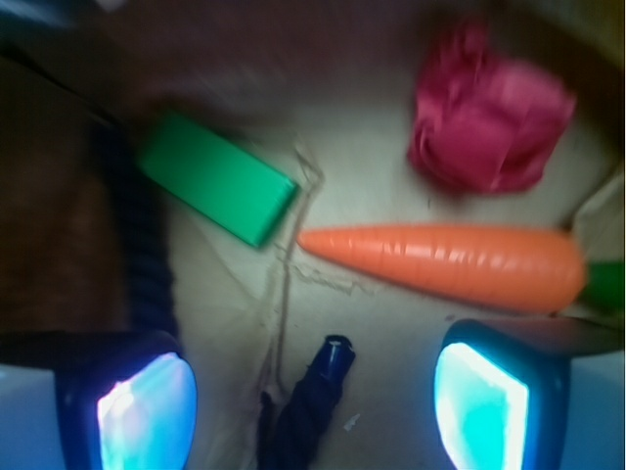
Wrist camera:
Moving the green block seen at (246, 196) only sideways to close the gap with the carrot, does it go right or left?
Answer:
right
If you stood behind the camera looking the way it points, which hand would be on the side of the carrot: right or left?
Answer:
right
Once the picture is rotated 180 degrees, which would have the smaller top-origin y pixel value, the carrot or the green block seen at (246, 196)?
Answer:
the carrot
